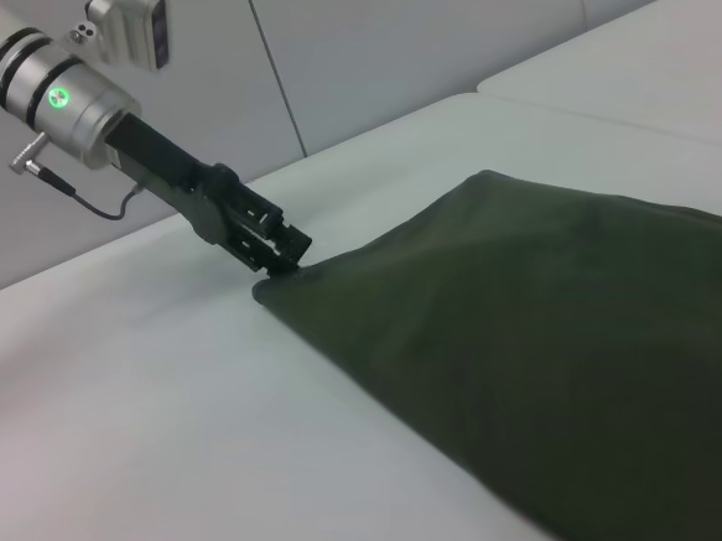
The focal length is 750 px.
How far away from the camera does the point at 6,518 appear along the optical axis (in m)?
0.432

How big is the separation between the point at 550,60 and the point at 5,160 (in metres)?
0.602

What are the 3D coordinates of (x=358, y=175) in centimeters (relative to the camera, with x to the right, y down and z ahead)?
(-0.2, -9.5, 74.4)

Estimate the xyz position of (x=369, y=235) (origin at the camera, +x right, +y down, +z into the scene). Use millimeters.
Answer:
(7, -28, 612)

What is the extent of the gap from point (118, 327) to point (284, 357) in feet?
0.604

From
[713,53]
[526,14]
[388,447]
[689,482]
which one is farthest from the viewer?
[526,14]

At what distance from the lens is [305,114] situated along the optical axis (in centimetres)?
83.5

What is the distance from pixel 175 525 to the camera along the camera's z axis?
0.383 metres

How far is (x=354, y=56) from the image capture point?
83.5 centimetres

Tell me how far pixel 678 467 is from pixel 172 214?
2.004ft

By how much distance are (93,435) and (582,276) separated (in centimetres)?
32.1

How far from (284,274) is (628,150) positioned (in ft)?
0.962

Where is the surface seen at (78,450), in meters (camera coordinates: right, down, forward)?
(-0.173, 0.110, 0.470)

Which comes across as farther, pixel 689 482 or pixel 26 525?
pixel 26 525

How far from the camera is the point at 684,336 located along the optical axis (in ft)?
1.266

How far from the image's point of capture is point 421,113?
2.817 feet

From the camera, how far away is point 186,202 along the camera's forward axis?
1.844 ft

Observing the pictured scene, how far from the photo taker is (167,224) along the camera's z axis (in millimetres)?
784

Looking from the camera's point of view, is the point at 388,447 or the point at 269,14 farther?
the point at 269,14

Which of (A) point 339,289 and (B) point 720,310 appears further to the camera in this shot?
(A) point 339,289

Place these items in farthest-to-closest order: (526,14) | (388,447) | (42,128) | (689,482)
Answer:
(526,14) > (42,128) > (388,447) > (689,482)

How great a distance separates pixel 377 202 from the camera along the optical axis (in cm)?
66.9

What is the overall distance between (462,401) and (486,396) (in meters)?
0.013
